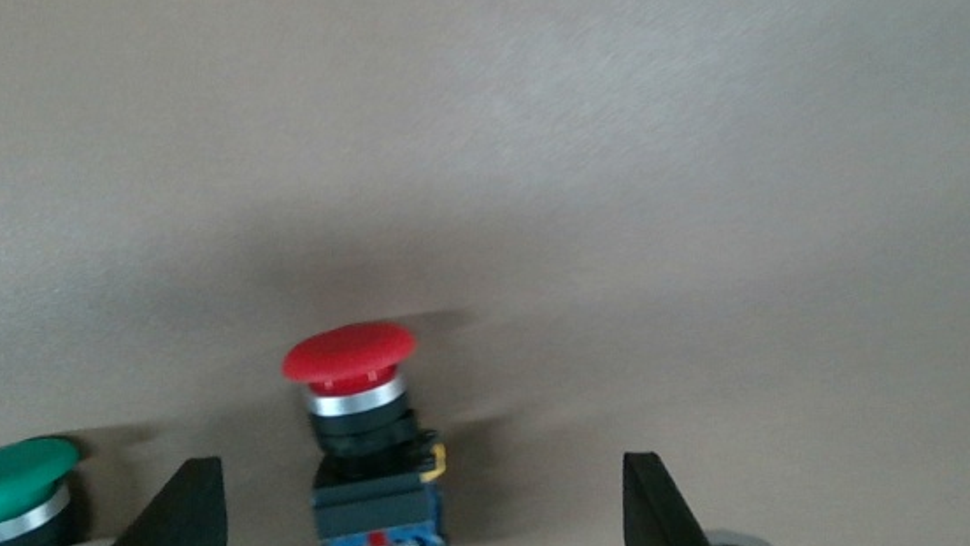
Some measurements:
Measure the red cap at (349,359) for me, longest side. 3.7 centimeters
So how far away from us is the red cap at (349,359) in this picture? 19.4 centimeters
